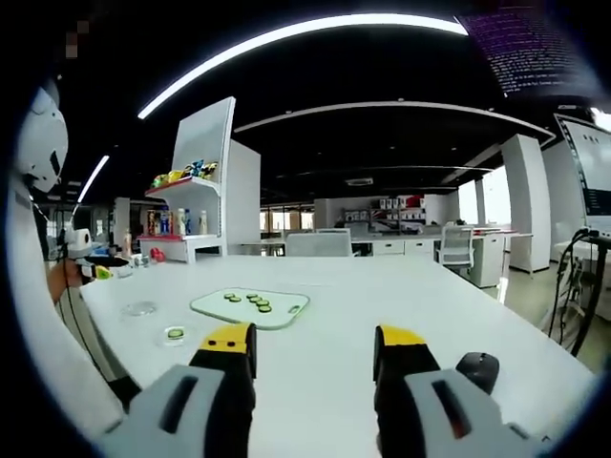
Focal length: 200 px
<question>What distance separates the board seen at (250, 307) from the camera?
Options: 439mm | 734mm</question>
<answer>439mm</answer>
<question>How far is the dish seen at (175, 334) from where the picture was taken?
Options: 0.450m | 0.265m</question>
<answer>0.265m</answer>
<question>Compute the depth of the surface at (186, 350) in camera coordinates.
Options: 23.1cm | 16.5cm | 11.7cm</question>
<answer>23.1cm</answer>
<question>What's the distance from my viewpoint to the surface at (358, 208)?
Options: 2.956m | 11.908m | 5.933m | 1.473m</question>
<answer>5.933m</answer>
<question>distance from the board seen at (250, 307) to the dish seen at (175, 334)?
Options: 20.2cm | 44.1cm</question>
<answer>20.2cm</answer>
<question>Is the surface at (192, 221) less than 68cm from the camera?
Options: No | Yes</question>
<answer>No</answer>
